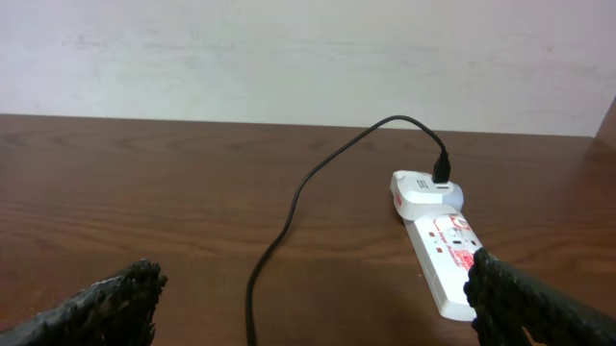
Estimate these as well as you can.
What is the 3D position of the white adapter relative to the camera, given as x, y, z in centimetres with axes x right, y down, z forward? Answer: (13.0, 3.2, 32.9)
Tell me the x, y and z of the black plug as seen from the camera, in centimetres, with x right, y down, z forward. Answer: (14.7, 0.0, 33.6)
